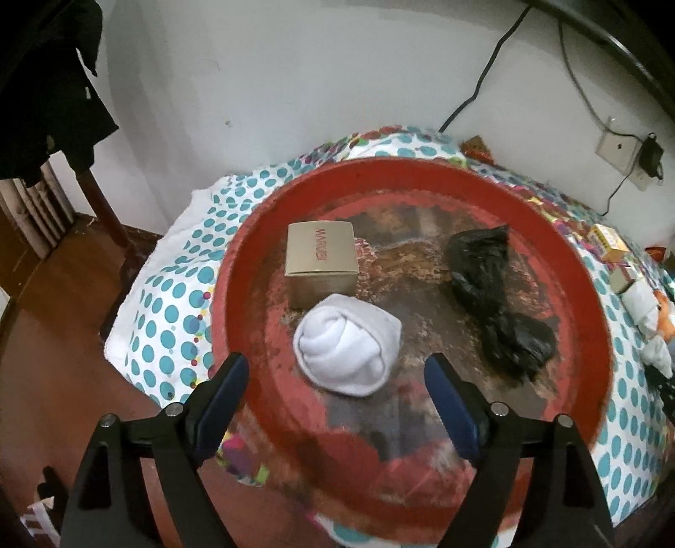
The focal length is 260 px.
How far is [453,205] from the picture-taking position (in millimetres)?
265

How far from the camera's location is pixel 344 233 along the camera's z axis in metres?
0.168

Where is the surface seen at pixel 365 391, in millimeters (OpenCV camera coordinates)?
(16, 58, 134)

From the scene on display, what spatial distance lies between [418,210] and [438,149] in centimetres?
13.6

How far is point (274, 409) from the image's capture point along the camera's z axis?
0.138 metres

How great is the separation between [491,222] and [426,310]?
6.06 inches

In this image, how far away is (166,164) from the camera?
62.2 centimetres

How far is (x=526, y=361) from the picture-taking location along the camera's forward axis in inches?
4.82

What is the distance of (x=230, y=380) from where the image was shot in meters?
0.090

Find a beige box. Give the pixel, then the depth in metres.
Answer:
(321, 253), 0.157 metres

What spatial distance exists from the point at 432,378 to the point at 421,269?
0.124m

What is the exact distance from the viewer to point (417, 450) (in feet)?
0.416

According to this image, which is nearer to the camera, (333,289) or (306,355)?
(306,355)

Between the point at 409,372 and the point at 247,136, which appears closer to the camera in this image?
the point at 409,372

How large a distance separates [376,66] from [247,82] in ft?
0.856

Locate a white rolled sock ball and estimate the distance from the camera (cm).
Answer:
(348, 344), 12.4 cm

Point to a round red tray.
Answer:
[591,321]

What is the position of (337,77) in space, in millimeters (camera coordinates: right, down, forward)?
(1, -356, 340)

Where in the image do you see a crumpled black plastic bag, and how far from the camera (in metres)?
(494, 295), 0.151 metres

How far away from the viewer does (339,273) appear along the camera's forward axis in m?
0.151

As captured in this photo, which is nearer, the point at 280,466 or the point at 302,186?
the point at 280,466
